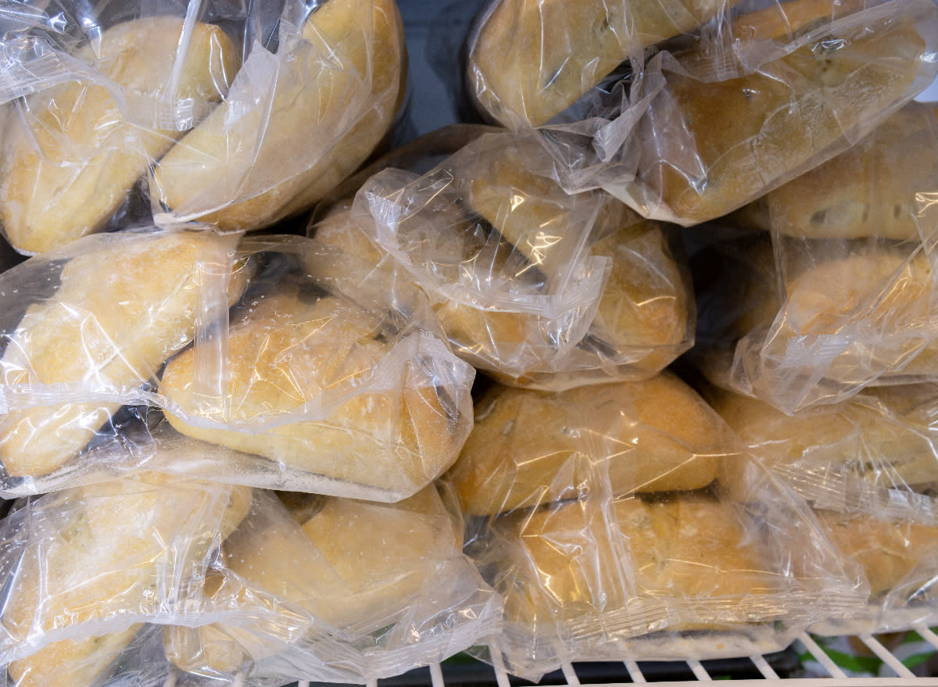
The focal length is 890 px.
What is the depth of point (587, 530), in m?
0.476
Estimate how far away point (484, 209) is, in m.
0.435
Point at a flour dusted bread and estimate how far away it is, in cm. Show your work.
Location: (327, 394)
Edges: (174, 358), (467, 428)
Apparent size = sqrt((467 - 174)**2 + (428 - 358)**2) = 301 px
Real size ~ 13.5 cm
Distance = focal length * real size / apparent size = 890 * 13.5 / 301 = 39.9 cm
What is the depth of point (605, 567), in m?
0.472
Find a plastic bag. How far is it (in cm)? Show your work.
Location: (526, 266)
Edges: (360, 191), (689, 342)
Apparent size = sqrt((689 - 360)**2 + (342 - 191)**2) = 362 px
Real size ~ 17.7 cm
Distance = focal length * real size / apparent size = 890 * 17.7 / 362 = 43.5 cm
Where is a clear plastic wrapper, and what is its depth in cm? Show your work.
Location: (638, 531)
Edges: (452, 470), (863, 602)
Apparent size = sqrt((863 - 452)**2 + (602 - 470)**2) = 432 px
Real size ~ 23.3 cm
Distance = focal length * real size / apparent size = 890 * 23.3 / 432 = 48.0 cm
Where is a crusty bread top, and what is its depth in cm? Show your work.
Location: (586, 444)
Edges: (456, 461), (721, 427)
Apparent size = sqrt((721 - 456)**2 + (461 - 427)**2) = 267 px
Real size ~ 14.4 cm
Distance = focal length * real size / apparent size = 890 * 14.4 / 267 = 48.0 cm
